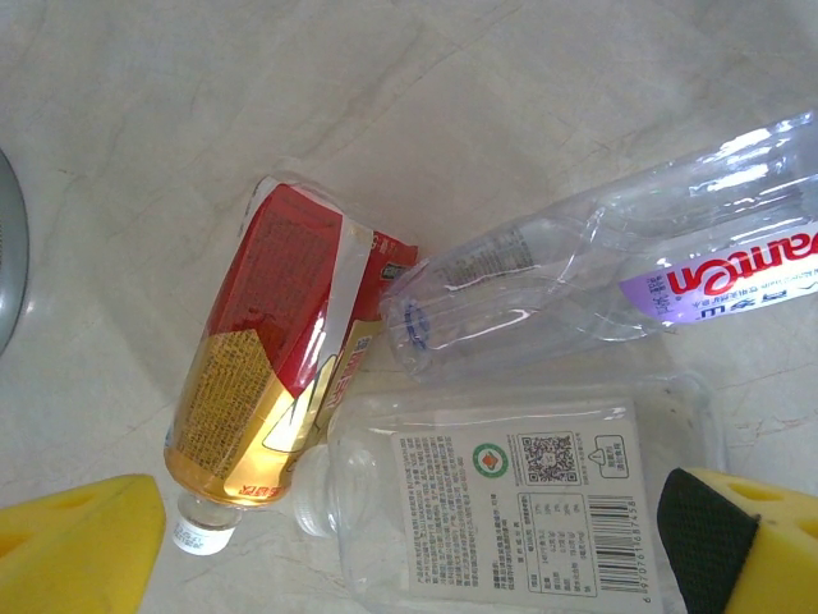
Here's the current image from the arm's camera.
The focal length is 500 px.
Input: If the camera image is displayed rotated a half-turn, which side, right or left, would the white-label bottle at (409, 550) be on relative to the red-and-gold labelled bottle at (275, 384)?
Output: left
Input: If the purple label at (665, 297) and the red-and-gold labelled bottle at (275, 384) traded places in a tray, with the red-and-gold labelled bottle at (275, 384) moving to where the purple label at (665, 297) is, which way in the image would the red-and-gold labelled bottle at (275, 384) move, right or left?
Output: right
Input: Numbering the items starting from the image's left edge, which gets number 1, the white label at (511, 512) or the purple label at (665, 297)?
Output: the white label
